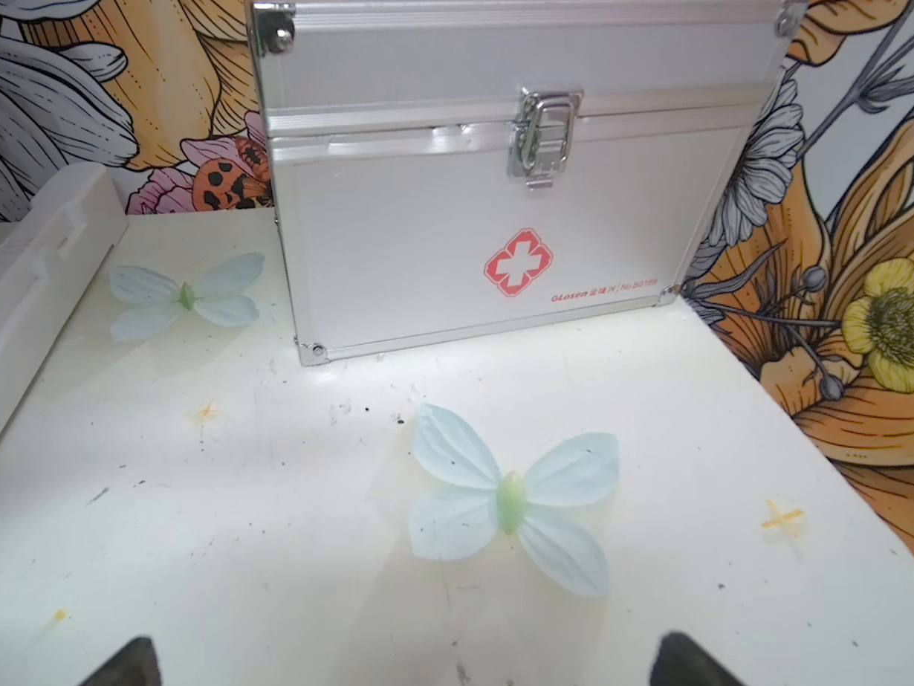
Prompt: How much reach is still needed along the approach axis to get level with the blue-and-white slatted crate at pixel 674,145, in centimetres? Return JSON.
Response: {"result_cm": null}

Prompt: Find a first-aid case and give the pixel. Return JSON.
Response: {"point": [478, 158]}

